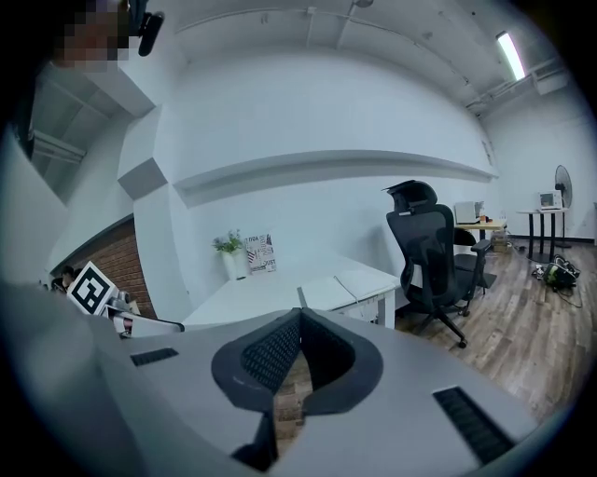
camera to the notebook @ (x=342, y=287) distance pls
Answer in millimeters.
482 millimeters.
When you look at this picture and think about how far things are from the camera, which would you say is nearer, the spot at (x=215, y=234) or the spot at (x=420, y=237)?
The spot at (x=420, y=237).
Under 800 millimeters from the camera, the spot at (x=342, y=229)?
No.
Looking at this photo, what's the depth of the spot at (x=282, y=248)? Answer in millimeters.
981 millimeters.
Of the spot at (x=370, y=168) and the spot at (x=195, y=178), which lies nearer to the camera?
The spot at (x=195, y=178).
Could you estimate how far the spot at (x=197, y=156) is from the camera? Answer in millimeters.
744 millimeters.
